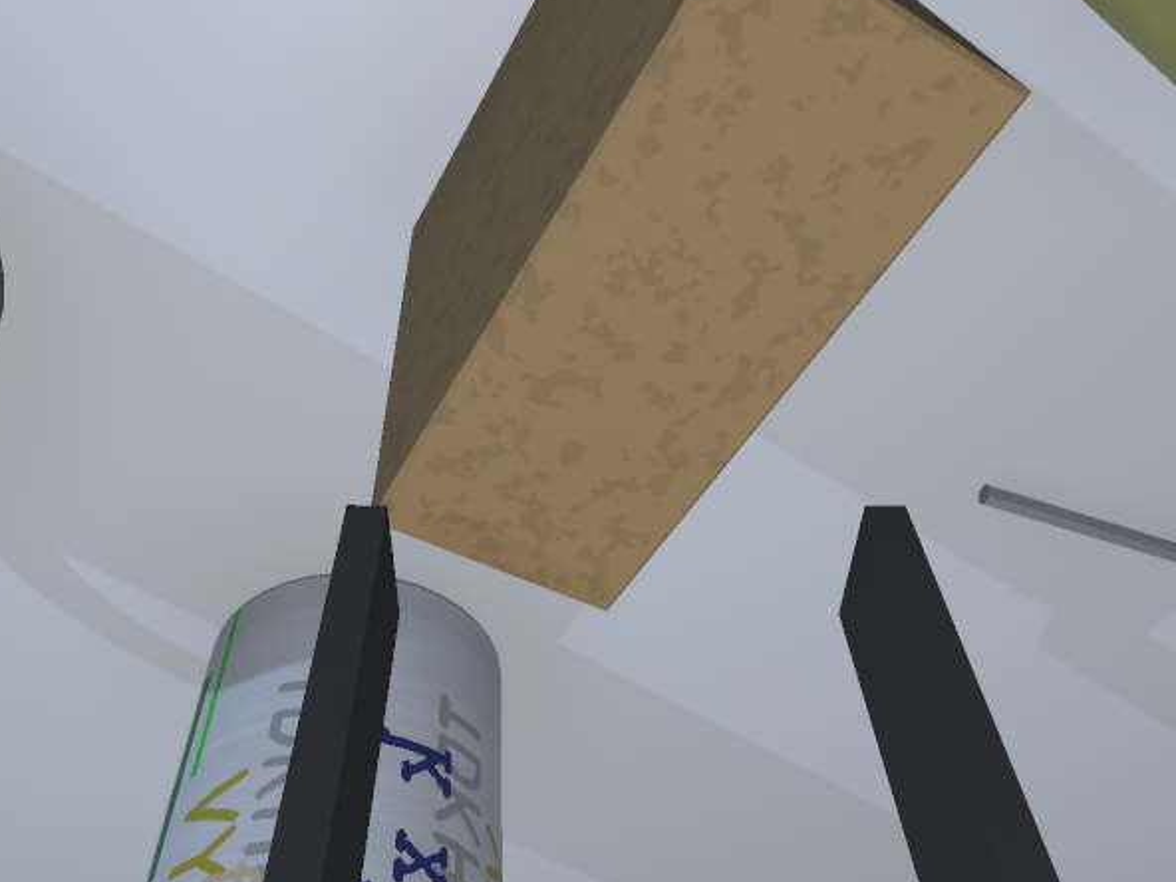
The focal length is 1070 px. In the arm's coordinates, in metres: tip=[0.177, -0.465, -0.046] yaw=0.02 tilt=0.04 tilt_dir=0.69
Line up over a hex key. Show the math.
Hex key: at (1077, 523)
Where the gripper would land: (617, 526)
Error right in the image ≈ 0.120 m
Error up in the image ≈ -0.074 m
Image right, in the arm's axes = (cos(yaw), sin(yaw)) = (cos(0.02), sin(0.02)) = (1.000, 0.020)
Image up, in the arm's axes = (-sin(yaw), cos(yaw)) = (-0.020, 1.000)
Move = error right * image right + error up * image up = 0.120 * (1.000, 0.020) + (-0.074) * (-0.020, 1.000) = (0.121, -0.072) m
Goal = tip + move = (0.177, -0.465) + (0.121, -0.072) = (0.298, -0.537) m
Length of the move = sqrt(0.121^2 + (-0.072)^2) = 0.141 m
Lined up to begin with (within 0.02 m)? 0.141 >= 0.02, so no
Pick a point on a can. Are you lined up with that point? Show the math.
Can: at (418, 765)
Where the gripper would land: (617, 526)
Error right in the image ≈ -0.034 m
Error up in the image ≈ -0.092 m
Image right, in the arm's axes = (cos(yaw), sin(yaw)) = (cos(0.02), sin(0.02)) = (1.000, 0.020)
Image up, in the arm's axes = (-sin(yaw), cos(yaw)) = (-0.020, 1.000)
Move = error right * image right + error up * image up = -0.034 * (1.000, 0.020) + (-0.092) * (-0.020, 1.000) = (-0.032, -0.093) m
Goal = tip + move = (0.177, -0.465) + (-0.032, -0.093) = (0.145, -0.558) m
Length of the move = sqrt((-0.032)^2 + (-0.093)^2) = 0.098 m
Lined up (within 0.02 m)? 0.098 >= 0.02, so no
